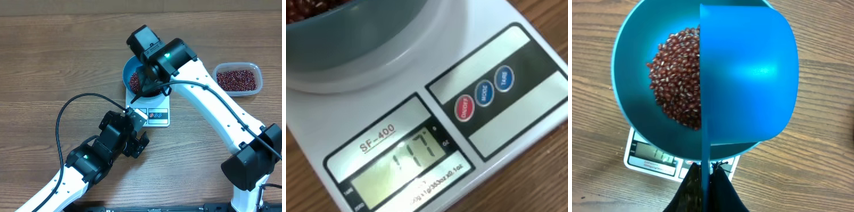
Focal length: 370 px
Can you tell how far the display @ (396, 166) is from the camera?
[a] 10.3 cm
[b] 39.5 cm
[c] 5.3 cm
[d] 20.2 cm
[d]
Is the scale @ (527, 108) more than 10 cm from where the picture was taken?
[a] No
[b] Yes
[b]
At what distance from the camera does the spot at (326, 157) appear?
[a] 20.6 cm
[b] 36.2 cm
[a]
